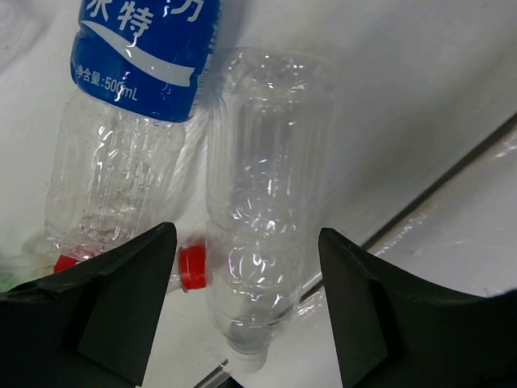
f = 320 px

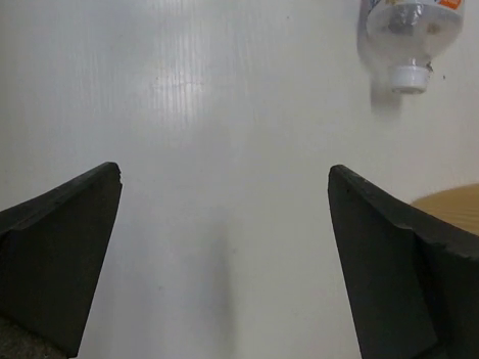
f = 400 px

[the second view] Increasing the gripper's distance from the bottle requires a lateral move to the left.
